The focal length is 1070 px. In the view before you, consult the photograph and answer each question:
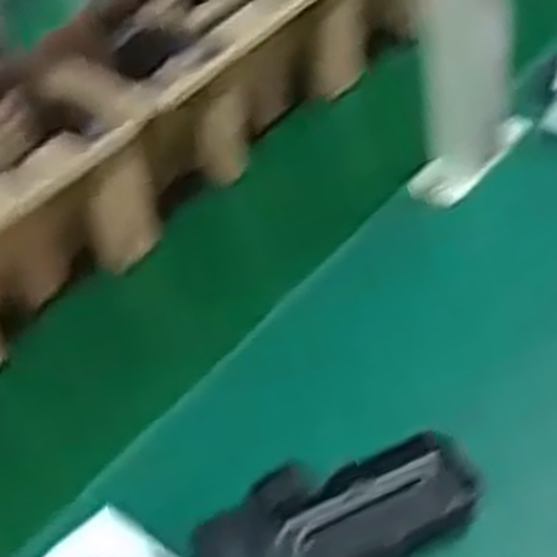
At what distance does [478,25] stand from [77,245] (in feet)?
1.00

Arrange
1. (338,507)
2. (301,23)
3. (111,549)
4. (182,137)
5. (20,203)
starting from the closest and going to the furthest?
(111,549)
(338,507)
(20,203)
(182,137)
(301,23)

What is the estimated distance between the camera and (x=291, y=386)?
0.70 metres

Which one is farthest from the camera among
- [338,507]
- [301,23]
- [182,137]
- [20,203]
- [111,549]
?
[301,23]

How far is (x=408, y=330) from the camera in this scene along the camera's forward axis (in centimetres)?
71.4

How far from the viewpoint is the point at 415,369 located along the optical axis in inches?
27.90

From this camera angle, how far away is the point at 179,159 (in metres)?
0.76

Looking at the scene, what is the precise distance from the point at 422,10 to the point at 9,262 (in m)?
0.32

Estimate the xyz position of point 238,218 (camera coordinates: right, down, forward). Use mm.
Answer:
(-32, -47, 847)

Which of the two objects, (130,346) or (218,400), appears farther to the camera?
(130,346)

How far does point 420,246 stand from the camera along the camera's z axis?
72.6 centimetres

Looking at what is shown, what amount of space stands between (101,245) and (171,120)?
0.329 feet

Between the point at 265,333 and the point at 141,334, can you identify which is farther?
the point at 141,334

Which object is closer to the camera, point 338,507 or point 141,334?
point 338,507

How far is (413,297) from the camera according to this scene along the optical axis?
2.358 ft

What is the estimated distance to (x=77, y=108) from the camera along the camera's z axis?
2.444ft

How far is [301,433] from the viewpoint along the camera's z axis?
695mm

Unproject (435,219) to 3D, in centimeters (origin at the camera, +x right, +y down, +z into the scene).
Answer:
(10.7, -4.0, 73.0)

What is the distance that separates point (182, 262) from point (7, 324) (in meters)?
0.14

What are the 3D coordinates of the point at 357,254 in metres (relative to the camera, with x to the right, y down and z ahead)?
(0.054, -0.016, 0.728)

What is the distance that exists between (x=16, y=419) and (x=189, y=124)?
232mm

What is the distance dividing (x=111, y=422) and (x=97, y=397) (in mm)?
23

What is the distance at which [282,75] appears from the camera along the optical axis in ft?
2.76
